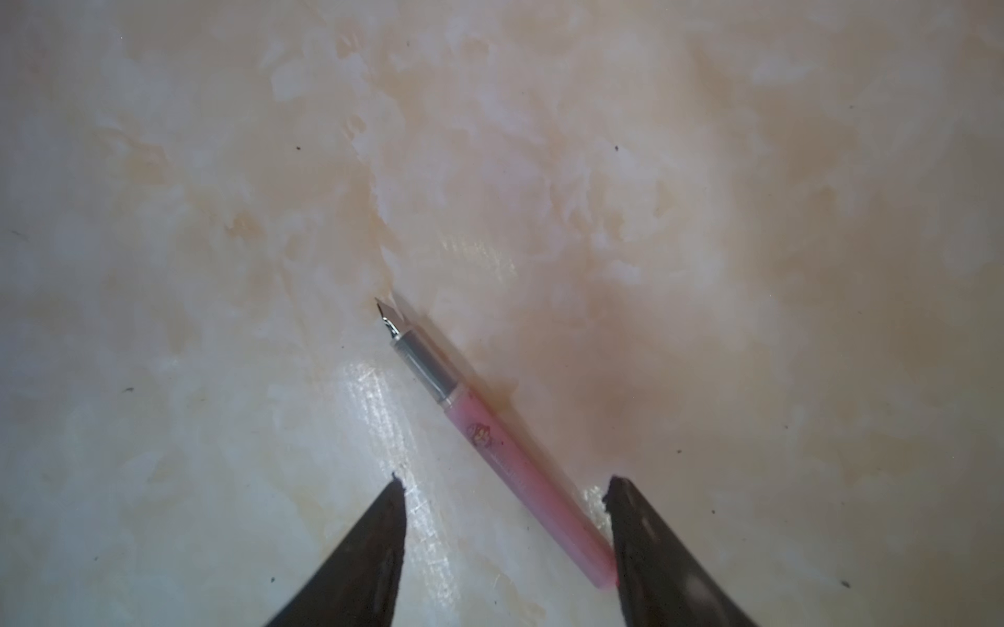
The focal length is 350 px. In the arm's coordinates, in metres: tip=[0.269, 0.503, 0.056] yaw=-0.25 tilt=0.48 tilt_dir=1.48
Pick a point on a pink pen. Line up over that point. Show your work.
Pink pen: at (483, 433)
Spot straight below the gripper: (510, 451)
Error right in the image ≈ -0.009 m
Error up in the image ≈ 0.006 m
Image right, in the arm's axes = (cos(yaw), sin(yaw)) = (cos(-0.25), sin(-0.25)) = (0.969, -0.247)
Image up, in the arm's axes = (-sin(yaw), cos(yaw)) = (0.247, 0.969)
Move = error right × image right + error up × image up = -0.009 × (0.969, -0.247) + 0.006 × (0.247, 0.969) = (-0.007, 0.008) m
Goal = tip + move = (0.269, 0.503) + (-0.007, 0.008) = (0.262, 0.511) m
Distance to move = √((-0.007)² + 0.008²) = 0.011 m
Lined up already (within 0.02 m)? 0.011 < 0.02, so yes
